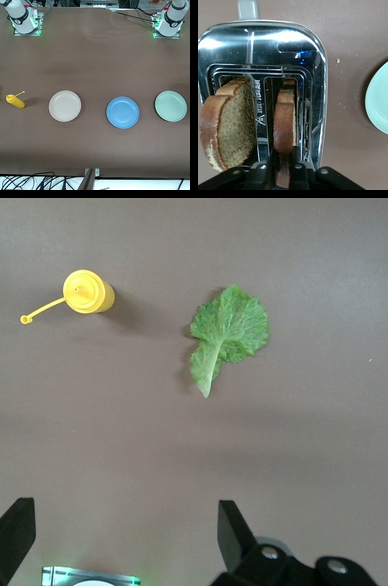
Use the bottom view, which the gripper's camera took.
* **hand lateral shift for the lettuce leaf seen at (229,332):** Right 13.7 cm.
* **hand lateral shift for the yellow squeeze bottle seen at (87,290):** Left 5.7 cm.
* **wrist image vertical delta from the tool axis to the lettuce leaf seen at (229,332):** Up 11.6 cm.
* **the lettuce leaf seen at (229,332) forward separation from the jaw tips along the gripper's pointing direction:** 33.6 cm.
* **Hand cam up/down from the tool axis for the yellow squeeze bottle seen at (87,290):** Up.
